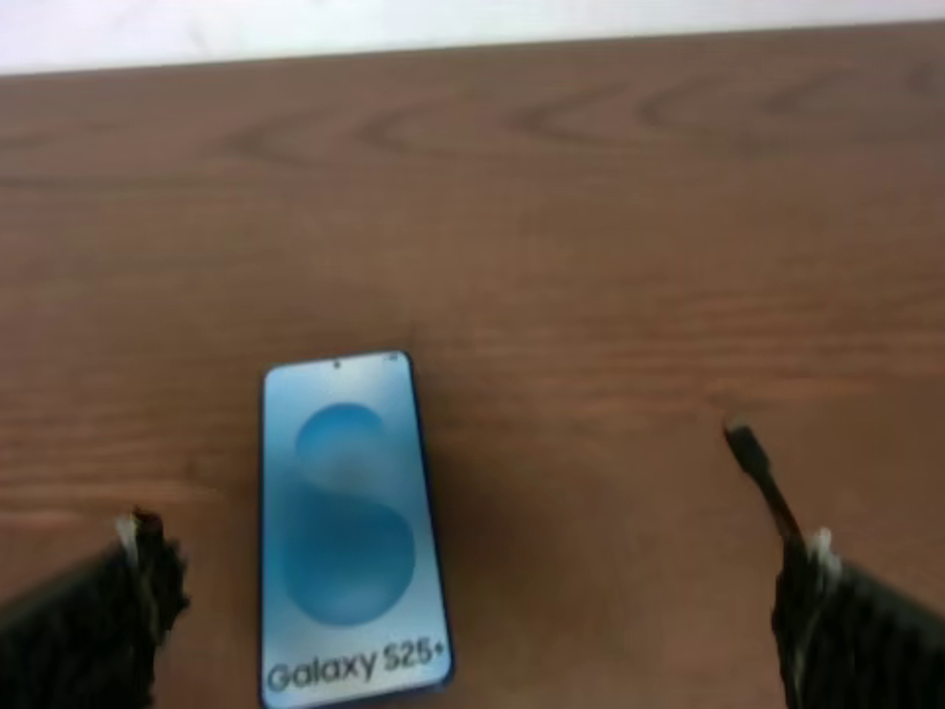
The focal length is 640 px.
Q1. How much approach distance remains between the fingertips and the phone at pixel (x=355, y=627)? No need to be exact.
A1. About 11 cm

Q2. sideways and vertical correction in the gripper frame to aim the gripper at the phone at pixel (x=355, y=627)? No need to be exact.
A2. 5 cm left; 14 cm down

